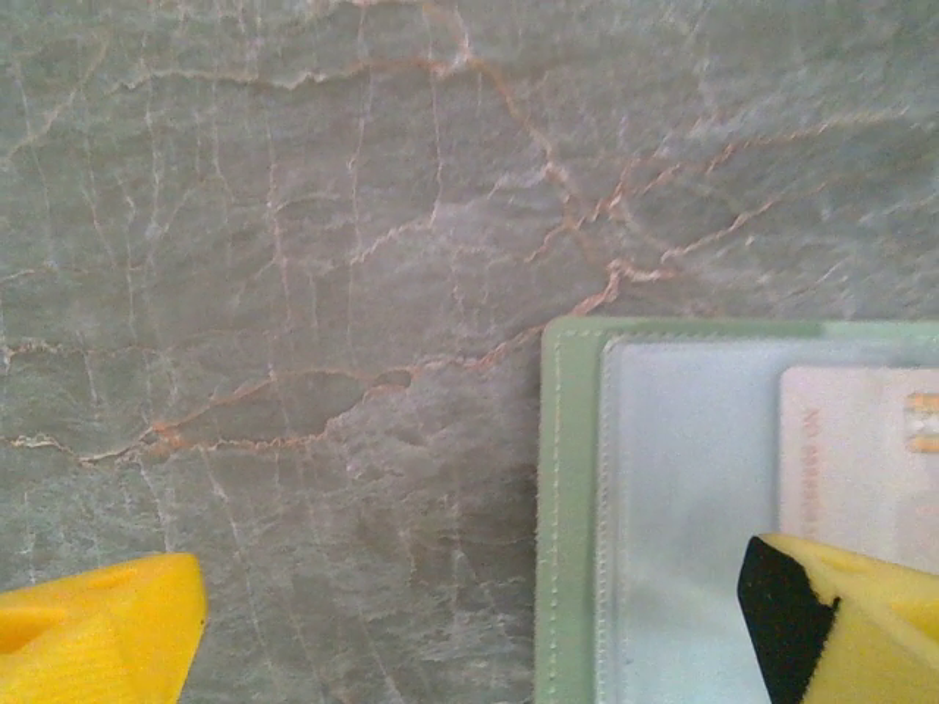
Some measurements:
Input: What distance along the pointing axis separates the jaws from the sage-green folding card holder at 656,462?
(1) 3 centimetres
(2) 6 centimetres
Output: 1
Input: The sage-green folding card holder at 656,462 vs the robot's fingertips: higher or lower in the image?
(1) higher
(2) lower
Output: 1
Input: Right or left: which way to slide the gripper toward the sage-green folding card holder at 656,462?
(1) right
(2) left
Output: 1
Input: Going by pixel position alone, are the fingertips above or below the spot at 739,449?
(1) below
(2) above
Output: 1
